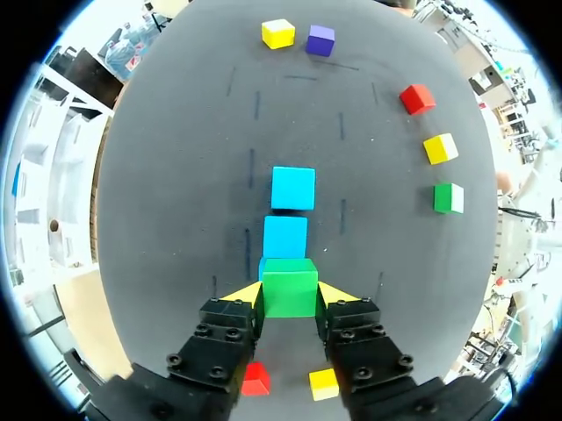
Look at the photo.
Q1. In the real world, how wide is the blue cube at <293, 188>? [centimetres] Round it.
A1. 3

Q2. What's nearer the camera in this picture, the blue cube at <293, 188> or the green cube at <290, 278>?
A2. green cube

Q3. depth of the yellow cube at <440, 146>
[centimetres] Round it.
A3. 14

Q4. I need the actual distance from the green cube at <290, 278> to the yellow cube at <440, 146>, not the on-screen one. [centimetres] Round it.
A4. 21

